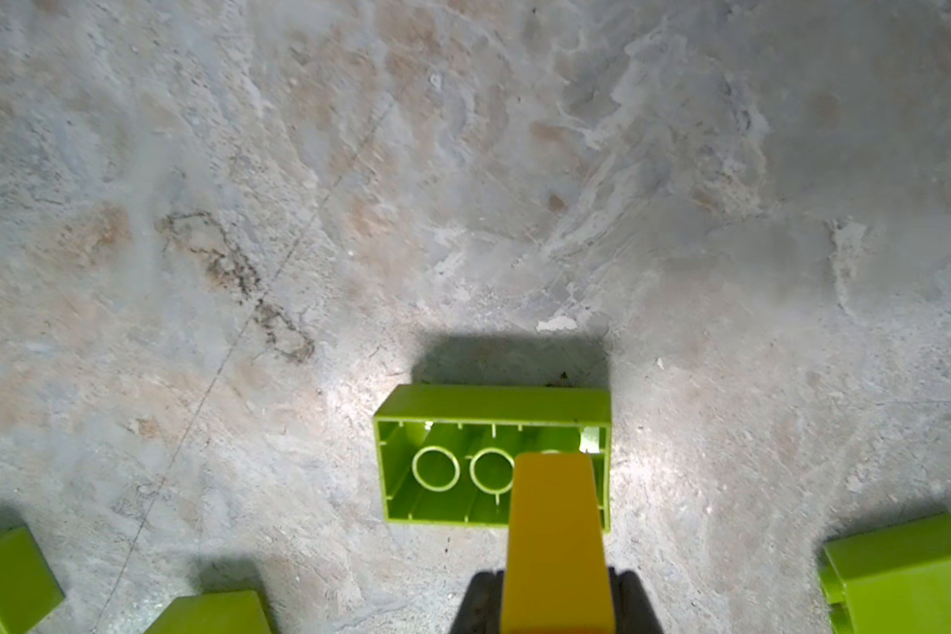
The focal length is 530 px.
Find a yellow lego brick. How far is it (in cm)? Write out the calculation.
Position in the image: (556, 593)
Opposite edges: (501, 615), (613, 615)
Apparent span = 613 − 501 = 112 px
True span ≈ 1.5 cm
Depth = focal length × true span / apparent span = 530 × 1.5 / 112 = 7.1 cm
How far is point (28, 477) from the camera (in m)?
0.182
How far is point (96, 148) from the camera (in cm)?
14.8
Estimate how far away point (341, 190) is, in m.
0.147
